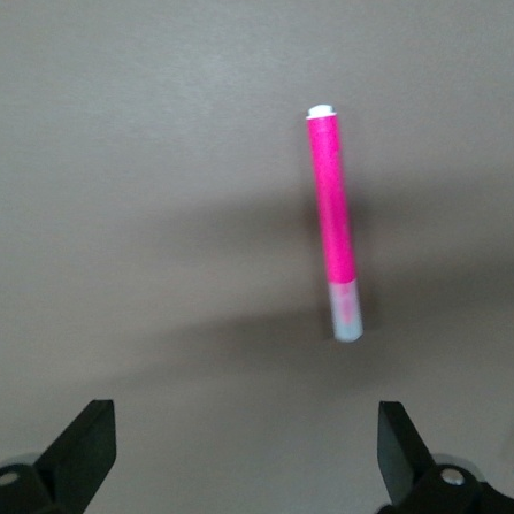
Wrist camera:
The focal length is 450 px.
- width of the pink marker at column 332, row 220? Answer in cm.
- 1.6 cm
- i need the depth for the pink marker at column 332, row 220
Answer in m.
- 0.245 m
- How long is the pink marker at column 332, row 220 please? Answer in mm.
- 138 mm
